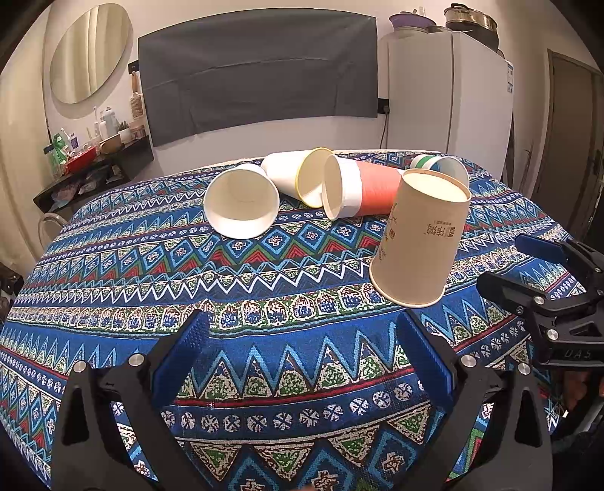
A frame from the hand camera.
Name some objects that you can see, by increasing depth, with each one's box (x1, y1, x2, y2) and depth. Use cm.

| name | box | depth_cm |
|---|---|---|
| beige paper cup | [370, 168, 471, 308] | 14.4 |
| red and white cup | [321, 157, 404, 221] | 21.4 |
| white paper cup | [203, 163, 280, 239] | 24.1 |
| white paper cup | [262, 148, 336, 208] | 24.5 |
| white paper cup | [410, 154, 469, 187] | 25.9 |
| black wall shelf | [33, 136, 154, 213] | 74.8 |

